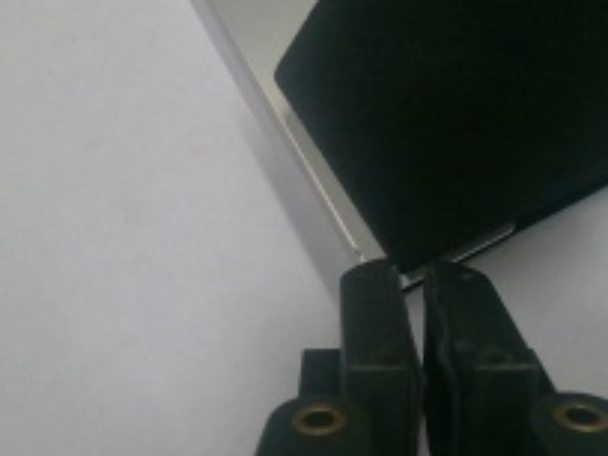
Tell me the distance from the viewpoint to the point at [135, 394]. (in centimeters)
I'd estimate 11.7 cm.
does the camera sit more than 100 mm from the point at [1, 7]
yes
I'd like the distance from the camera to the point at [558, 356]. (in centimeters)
That's 11.3 cm.
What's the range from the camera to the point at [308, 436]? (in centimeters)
Close to 6.4 cm.
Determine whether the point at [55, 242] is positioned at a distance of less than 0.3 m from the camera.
yes
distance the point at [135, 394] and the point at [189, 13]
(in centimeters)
I'd say 8.6 cm.
